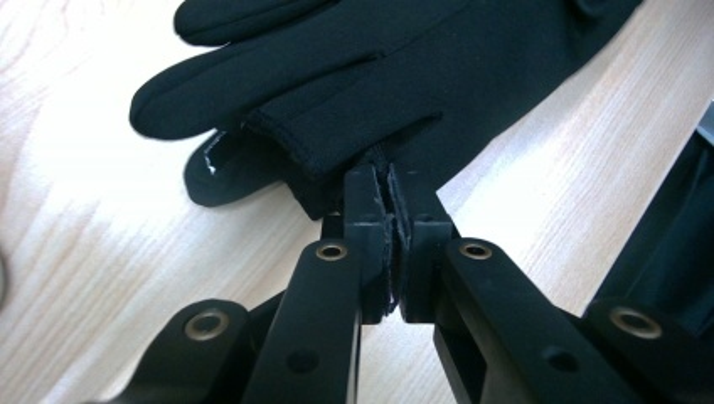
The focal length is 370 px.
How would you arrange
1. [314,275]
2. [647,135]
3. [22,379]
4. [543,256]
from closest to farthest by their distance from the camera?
[314,275]
[22,379]
[543,256]
[647,135]

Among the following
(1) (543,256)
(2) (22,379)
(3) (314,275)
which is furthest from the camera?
(1) (543,256)

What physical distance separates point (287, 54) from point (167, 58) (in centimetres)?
7.5

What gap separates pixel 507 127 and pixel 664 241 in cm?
13.5

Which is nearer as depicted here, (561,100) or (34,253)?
(34,253)

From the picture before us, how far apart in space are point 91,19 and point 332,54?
0.120 metres

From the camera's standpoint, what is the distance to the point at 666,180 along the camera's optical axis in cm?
22.2

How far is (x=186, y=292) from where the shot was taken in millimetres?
155

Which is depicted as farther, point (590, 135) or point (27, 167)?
point (590, 135)

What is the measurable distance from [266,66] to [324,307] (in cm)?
9.6

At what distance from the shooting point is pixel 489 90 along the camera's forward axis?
0.528 ft

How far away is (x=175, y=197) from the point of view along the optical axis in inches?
6.29

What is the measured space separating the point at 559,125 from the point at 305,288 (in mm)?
184

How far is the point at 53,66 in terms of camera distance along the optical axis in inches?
6.30

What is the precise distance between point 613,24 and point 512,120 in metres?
0.093

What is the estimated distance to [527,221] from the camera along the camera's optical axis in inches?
7.21

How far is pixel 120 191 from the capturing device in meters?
0.157

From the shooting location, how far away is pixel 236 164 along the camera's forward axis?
0.146 meters

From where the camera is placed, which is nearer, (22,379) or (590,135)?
(22,379)

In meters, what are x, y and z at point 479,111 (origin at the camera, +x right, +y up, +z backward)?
(0.054, 0.039, -0.159)

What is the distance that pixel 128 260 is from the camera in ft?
0.503

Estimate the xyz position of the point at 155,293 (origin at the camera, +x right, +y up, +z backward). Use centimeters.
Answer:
(-8.4, -3.9, -15.3)

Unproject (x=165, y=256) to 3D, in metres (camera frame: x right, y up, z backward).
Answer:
(-0.081, -0.024, -0.156)
